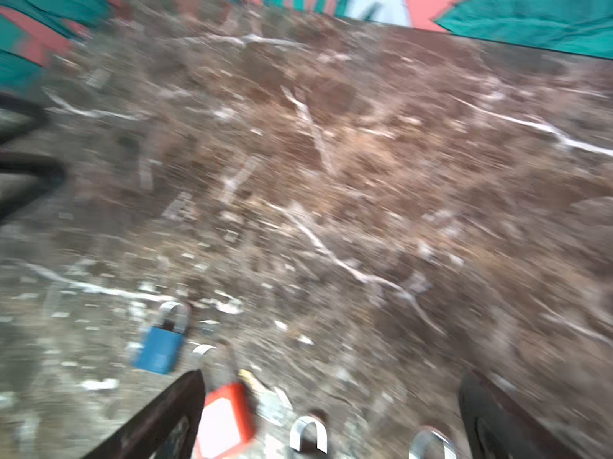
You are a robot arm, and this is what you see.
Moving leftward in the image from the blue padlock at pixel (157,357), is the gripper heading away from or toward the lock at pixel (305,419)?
Away from.
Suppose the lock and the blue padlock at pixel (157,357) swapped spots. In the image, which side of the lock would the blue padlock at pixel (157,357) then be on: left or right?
Right.
